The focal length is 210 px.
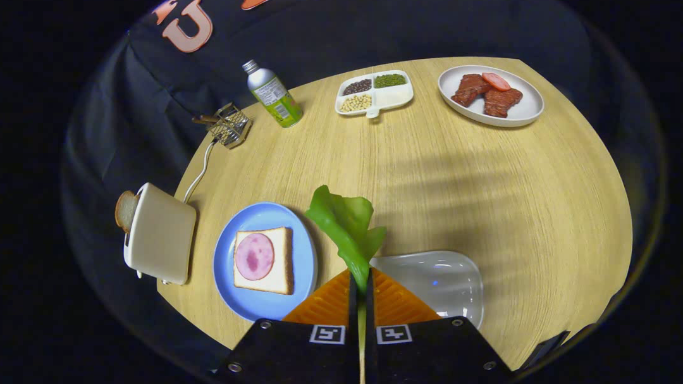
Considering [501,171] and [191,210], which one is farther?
[191,210]

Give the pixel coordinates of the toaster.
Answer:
[160, 241]

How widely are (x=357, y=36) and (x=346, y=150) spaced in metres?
0.44

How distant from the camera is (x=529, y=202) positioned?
0.580 ft

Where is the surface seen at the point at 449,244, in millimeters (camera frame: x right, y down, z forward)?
(119, 69, 203)

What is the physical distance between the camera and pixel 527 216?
0.562 ft

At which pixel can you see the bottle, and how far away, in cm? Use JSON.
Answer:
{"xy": [273, 94], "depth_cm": 36.4}

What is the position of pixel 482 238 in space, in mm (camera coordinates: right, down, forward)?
(157, 62, 189)

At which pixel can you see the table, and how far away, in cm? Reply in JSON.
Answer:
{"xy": [489, 191], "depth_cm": 20.8}

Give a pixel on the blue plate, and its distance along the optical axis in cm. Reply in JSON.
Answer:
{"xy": [230, 292], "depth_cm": 25.7}

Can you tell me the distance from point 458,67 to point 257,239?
0.50 m

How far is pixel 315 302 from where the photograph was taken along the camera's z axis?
0.323ft

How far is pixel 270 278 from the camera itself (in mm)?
236

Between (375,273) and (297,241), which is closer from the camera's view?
(375,273)

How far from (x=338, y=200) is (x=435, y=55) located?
58.8 cm

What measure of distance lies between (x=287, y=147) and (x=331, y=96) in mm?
185

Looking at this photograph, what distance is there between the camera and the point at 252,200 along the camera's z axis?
374mm

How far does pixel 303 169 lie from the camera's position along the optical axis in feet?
1.17

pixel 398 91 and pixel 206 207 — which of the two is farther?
pixel 206 207

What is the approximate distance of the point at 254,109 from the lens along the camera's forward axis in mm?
616

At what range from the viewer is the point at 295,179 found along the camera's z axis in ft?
1.15

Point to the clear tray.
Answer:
(439,279)

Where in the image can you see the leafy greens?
(349, 229)
